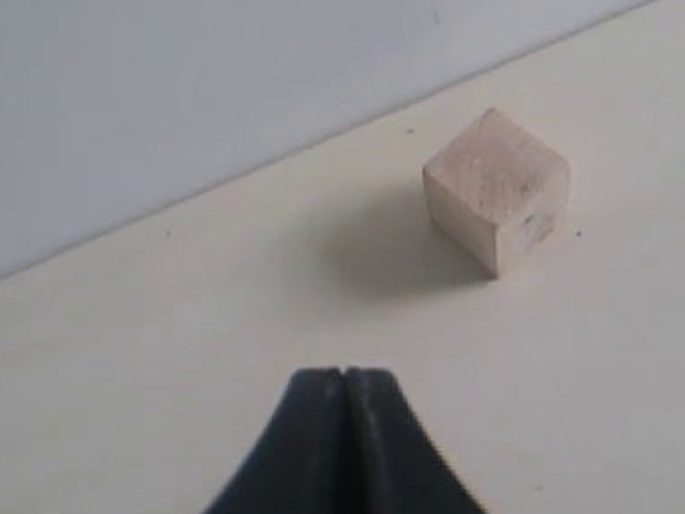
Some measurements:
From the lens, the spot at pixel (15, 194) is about 352 mm away.
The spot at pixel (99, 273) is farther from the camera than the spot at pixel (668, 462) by 77 mm.
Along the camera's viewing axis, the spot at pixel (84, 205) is 373 mm out.
